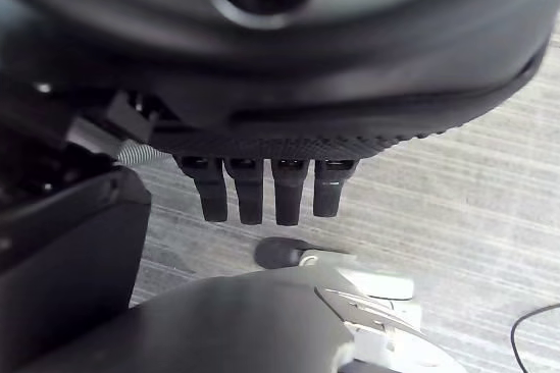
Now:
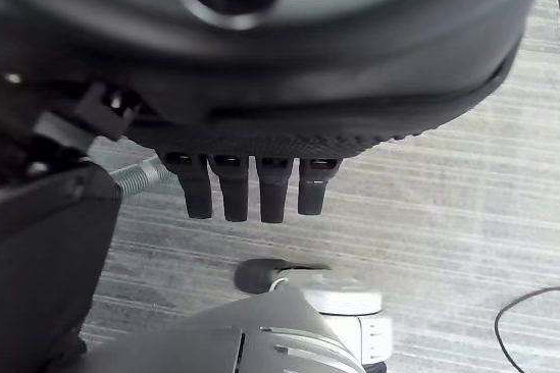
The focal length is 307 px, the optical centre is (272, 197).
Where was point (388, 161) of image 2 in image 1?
[424, 154]
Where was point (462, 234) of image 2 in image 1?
[491, 237]
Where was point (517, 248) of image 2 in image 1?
[546, 258]
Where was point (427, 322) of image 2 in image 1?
[442, 320]
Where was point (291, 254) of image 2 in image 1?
[313, 236]
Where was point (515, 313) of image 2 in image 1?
[534, 322]
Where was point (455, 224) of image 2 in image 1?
[485, 226]
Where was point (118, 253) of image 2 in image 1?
hidden
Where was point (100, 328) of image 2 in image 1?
hidden
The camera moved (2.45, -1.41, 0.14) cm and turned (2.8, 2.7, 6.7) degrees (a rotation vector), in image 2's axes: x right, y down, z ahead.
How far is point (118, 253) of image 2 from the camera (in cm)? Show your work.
Same point in image 1: hidden, so can't triangulate
Depth by eye ≈ 60.5 cm
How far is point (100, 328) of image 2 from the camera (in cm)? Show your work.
Same point in image 1: hidden, so can't triangulate
Depth by eye ≈ 60.0 cm
